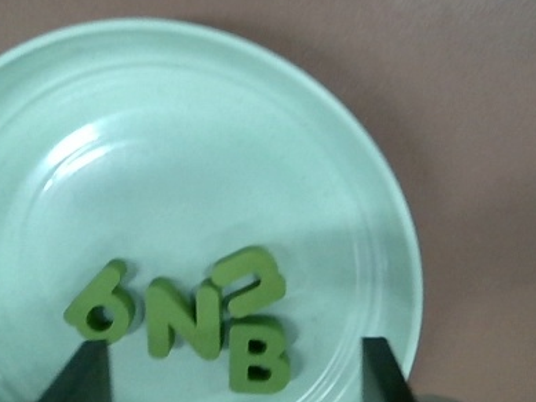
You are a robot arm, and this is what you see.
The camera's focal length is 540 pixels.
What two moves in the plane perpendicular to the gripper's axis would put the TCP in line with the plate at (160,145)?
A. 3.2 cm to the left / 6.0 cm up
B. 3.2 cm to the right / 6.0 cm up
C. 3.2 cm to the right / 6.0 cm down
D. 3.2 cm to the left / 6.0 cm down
A
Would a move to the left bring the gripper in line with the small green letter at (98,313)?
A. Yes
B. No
A
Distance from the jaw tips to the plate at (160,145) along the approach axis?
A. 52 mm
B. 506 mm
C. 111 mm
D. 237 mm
A
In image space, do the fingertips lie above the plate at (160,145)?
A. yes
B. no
B
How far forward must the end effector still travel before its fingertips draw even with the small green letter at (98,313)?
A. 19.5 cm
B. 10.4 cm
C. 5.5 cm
C
